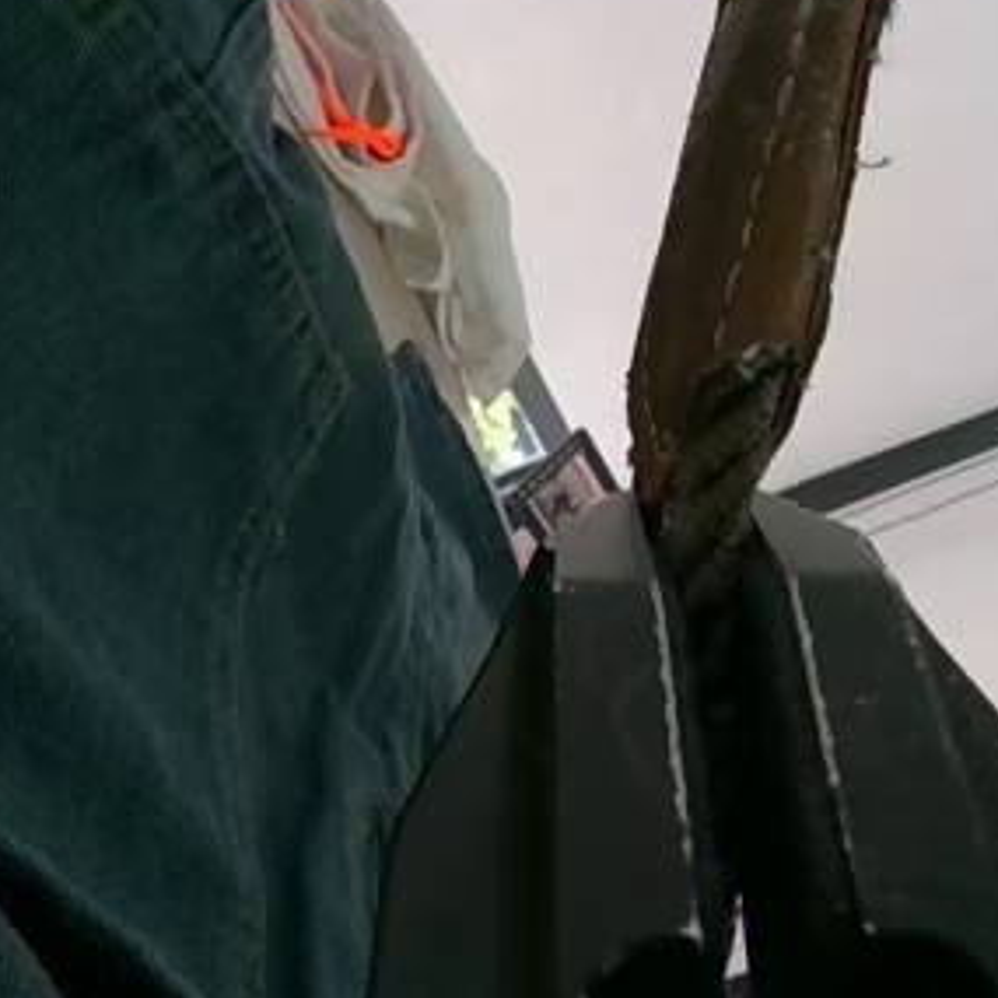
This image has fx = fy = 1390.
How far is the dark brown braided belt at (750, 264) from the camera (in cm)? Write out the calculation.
True size ≈ 1.2 cm
Opposite edges: (658, 243), (832, 283)
Size in the image = sqrt((832 - 658)^2 + (283 - 243)^2) = 179 px
Distance = focal length * true size / size in the image = 1390 * 1.2 / 179 = 9.3 cm
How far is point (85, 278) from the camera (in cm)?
23.6
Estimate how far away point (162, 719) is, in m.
0.228
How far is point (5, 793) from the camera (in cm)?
17.8
